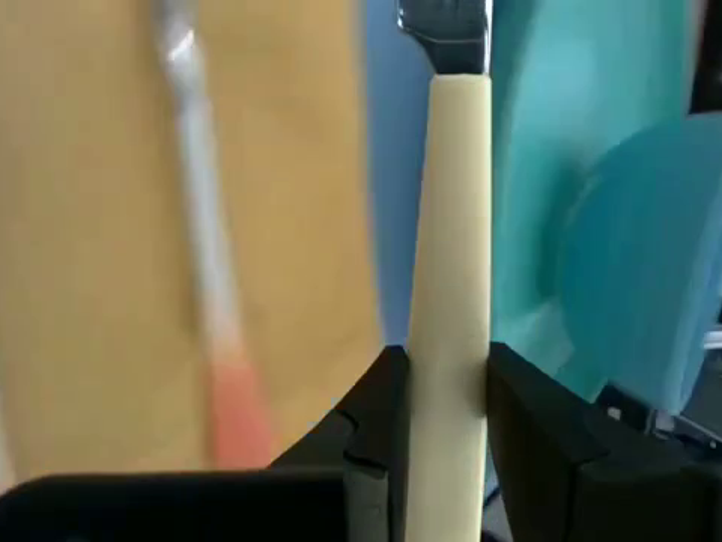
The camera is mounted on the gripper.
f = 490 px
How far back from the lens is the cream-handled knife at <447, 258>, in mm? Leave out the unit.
93

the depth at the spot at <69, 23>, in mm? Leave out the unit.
97

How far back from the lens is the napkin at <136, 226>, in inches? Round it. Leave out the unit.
4

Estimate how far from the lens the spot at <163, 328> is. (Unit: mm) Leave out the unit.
118

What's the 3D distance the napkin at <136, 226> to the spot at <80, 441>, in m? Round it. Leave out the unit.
0.05

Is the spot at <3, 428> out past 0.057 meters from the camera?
yep

